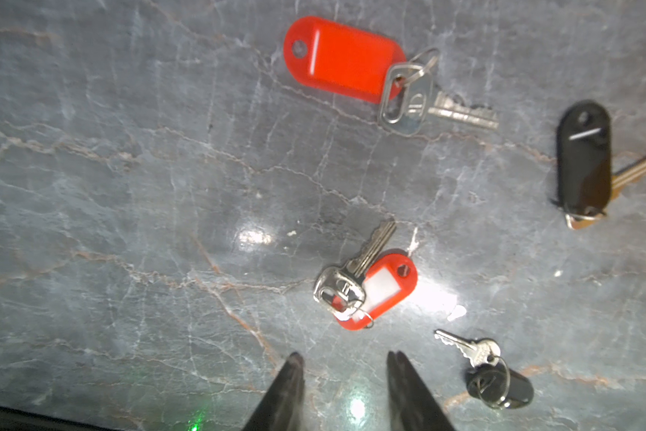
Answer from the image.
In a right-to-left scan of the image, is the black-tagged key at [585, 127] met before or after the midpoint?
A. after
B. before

B. before

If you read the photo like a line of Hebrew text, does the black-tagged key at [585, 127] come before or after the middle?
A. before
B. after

A. before

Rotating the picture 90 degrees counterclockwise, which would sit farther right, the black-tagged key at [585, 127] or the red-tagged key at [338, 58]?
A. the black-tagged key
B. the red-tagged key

A. the black-tagged key

